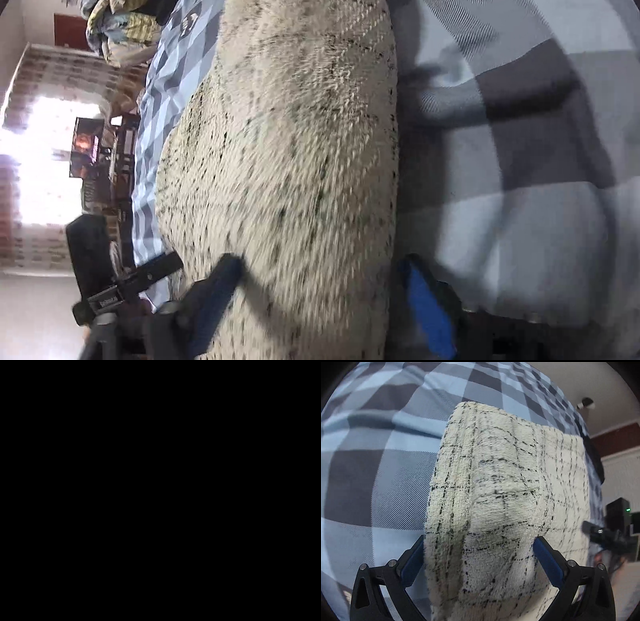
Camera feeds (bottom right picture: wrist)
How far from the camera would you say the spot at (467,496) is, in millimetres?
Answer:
about 96 millimetres
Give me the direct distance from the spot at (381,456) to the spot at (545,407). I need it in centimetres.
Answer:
about 48.4 centimetres
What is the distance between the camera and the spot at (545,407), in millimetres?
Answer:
about 301 millimetres
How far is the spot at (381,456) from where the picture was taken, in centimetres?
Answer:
about 8.8 centimetres
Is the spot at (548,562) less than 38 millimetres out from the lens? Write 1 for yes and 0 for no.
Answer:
0
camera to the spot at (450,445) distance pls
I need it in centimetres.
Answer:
about 10.1 centimetres
